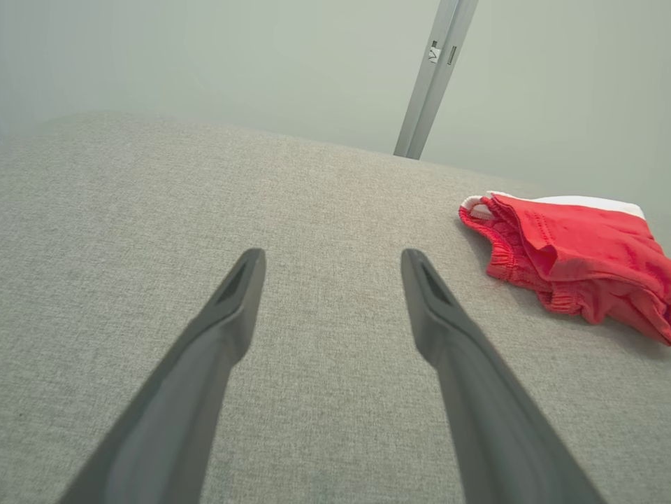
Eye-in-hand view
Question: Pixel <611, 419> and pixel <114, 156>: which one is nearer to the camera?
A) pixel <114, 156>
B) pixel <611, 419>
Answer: B

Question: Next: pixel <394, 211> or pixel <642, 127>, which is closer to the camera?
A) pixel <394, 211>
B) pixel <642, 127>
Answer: A

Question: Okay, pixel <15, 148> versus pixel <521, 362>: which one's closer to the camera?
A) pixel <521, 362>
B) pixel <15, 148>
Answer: A

